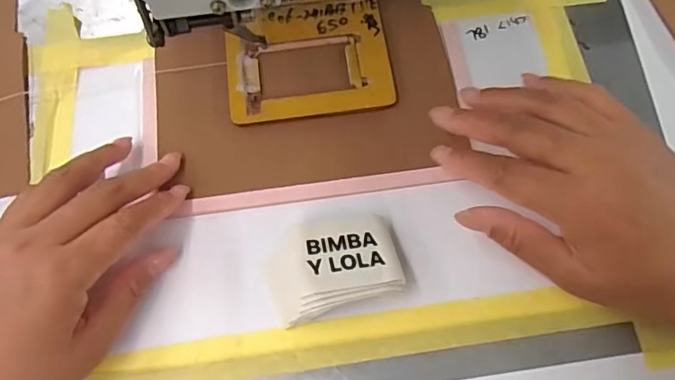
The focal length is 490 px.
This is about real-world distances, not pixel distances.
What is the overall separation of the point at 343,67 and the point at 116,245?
17.8 cm

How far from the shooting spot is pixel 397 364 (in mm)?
261

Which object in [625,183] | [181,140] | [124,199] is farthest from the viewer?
[181,140]

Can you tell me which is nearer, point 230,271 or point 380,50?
point 230,271

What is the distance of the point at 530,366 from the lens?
0.260 m

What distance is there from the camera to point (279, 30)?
0.332 metres

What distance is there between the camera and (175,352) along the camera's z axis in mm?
265

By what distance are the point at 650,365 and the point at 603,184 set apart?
0.107 m

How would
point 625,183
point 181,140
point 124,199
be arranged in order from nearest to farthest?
1. point 625,183
2. point 124,199
3. point 181,140

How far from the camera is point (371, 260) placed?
26.1cm

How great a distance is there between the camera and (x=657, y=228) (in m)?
0.222

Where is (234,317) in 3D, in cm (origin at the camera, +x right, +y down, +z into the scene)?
(-5.7, 7.0, 27.0)

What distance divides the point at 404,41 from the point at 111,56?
204 mm

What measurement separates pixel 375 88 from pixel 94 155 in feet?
0.570

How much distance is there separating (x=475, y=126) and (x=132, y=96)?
0.229 m

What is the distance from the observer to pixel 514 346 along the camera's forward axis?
0.854 ft

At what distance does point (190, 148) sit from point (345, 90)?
0.348ft

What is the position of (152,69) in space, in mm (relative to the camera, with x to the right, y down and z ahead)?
(-123, -80, 328)

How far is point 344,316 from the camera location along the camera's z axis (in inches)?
10.70

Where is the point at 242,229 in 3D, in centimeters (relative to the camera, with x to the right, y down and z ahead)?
(-5.6, 2.3, 29.1)

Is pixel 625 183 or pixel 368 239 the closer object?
pixel 625 183

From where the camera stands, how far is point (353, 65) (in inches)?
12.83

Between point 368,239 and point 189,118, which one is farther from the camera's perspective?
point 189,118
